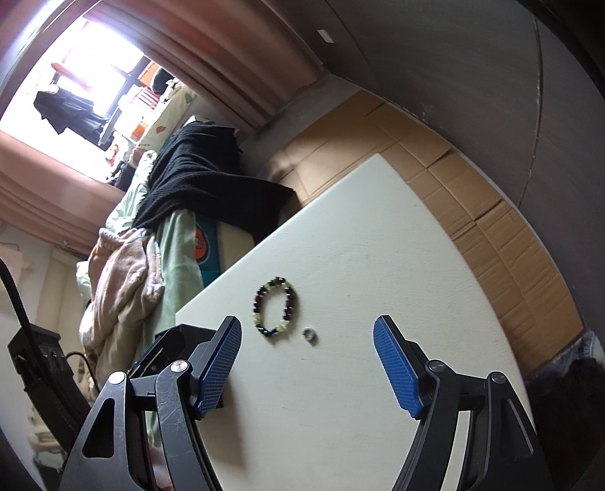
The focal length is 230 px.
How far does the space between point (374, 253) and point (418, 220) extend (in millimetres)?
50

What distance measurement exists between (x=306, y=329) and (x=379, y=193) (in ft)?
0.508

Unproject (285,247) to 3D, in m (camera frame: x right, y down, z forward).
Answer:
(-0.024, -0.015, 0.278)

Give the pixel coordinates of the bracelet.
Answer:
(275, 306)

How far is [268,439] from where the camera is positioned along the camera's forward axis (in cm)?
20.4

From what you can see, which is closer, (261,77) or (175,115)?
(261,77)

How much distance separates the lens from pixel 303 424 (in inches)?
7.49

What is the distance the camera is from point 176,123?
1189 millimetres

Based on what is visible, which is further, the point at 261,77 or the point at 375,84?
the point at 261,77

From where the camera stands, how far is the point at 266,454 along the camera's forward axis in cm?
19.6

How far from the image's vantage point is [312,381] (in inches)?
7.99

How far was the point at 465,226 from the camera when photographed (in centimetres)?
53.5

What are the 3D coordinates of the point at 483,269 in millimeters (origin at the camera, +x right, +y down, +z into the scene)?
(459, 24, 478)

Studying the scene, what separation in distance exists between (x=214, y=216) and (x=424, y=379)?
76.2 cm

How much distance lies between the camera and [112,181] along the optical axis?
1403 mm

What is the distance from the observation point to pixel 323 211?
0.259 m

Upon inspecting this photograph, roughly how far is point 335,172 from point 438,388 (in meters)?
0.916

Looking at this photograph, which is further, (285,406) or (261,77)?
(261,77)
